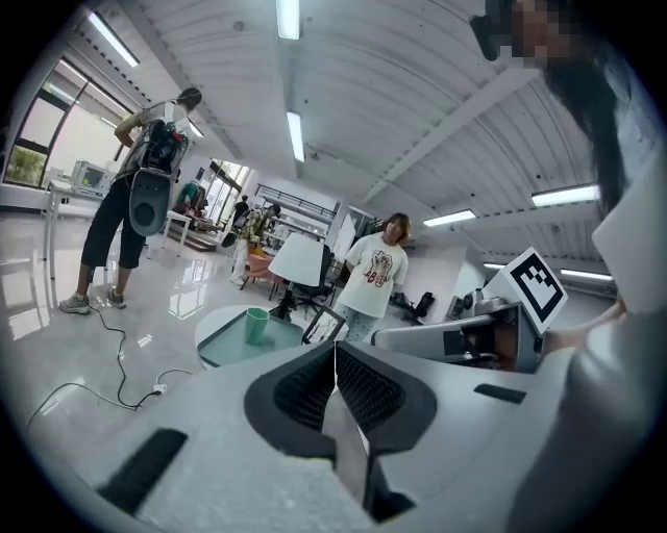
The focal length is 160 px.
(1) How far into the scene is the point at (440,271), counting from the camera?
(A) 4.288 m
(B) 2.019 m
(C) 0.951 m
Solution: A
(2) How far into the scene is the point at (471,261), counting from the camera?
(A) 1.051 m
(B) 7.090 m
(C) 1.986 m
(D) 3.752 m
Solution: D
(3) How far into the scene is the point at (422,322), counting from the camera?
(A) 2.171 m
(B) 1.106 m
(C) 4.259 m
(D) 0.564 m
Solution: C
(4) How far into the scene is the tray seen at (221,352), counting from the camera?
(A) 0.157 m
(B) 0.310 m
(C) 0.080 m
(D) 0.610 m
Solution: B
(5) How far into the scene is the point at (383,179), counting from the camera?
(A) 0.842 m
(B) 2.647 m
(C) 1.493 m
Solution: B
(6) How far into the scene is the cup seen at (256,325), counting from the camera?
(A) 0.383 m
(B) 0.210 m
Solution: A
